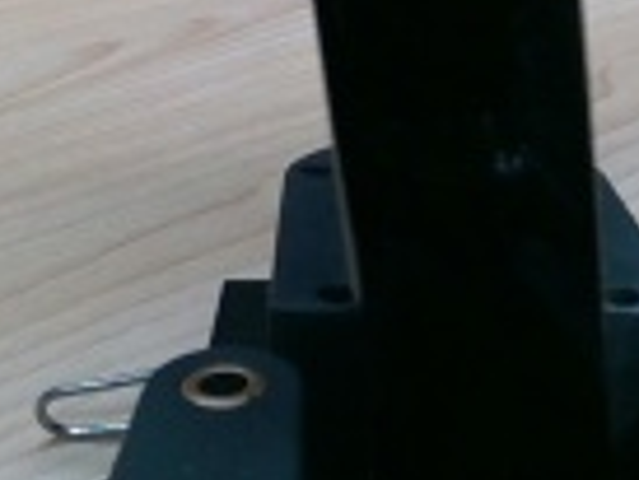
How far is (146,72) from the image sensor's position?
320 millimetres

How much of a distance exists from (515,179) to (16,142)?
0.25 metres

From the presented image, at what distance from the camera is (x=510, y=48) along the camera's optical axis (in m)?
0.06

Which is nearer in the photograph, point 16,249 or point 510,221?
point 510,221

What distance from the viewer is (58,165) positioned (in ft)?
0.92

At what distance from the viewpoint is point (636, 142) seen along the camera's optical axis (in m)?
0.30

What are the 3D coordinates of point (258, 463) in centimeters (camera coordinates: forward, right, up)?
(6.8, -0.4, -1.5)

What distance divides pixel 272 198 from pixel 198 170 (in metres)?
0.02

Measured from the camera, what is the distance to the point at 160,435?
7.1 cm

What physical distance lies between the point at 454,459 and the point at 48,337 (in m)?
0.17

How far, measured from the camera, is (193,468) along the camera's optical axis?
0.222 feet

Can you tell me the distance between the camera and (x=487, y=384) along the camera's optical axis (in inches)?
2.66

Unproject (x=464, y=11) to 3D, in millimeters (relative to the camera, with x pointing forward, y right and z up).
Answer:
(60, 9, 14)

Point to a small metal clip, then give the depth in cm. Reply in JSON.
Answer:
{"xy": [90, 407], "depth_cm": 21.5}

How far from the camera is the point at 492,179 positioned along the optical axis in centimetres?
6.3

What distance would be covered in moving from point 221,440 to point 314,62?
27.0 cm
